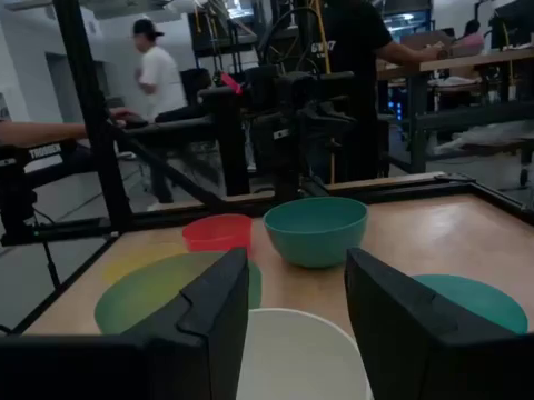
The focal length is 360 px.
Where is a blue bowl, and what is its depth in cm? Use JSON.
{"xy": [324, 217], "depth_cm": 60.8}
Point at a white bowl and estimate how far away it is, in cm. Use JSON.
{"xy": [302, 365], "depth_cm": 29.1}
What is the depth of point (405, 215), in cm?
66.1
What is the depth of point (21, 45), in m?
4.48
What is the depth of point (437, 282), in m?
0.38
